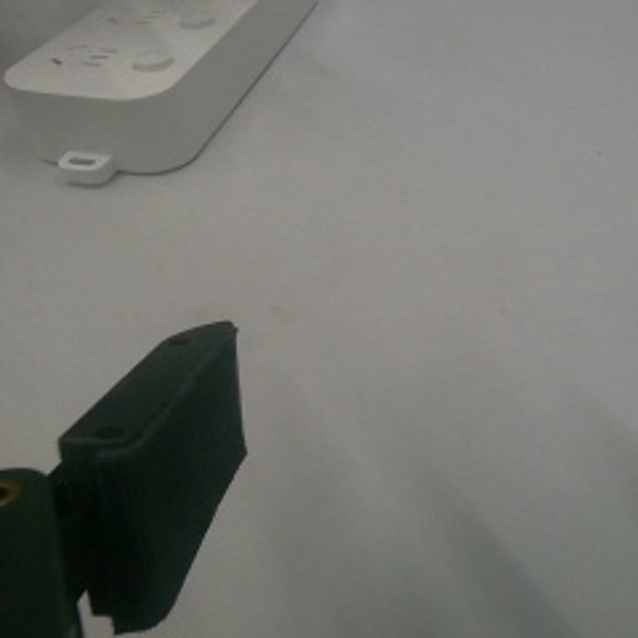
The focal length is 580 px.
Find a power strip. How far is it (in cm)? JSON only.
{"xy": [134, 86], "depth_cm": 21.0}
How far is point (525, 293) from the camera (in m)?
0.18
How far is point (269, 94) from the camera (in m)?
0.27
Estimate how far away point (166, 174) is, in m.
0.23
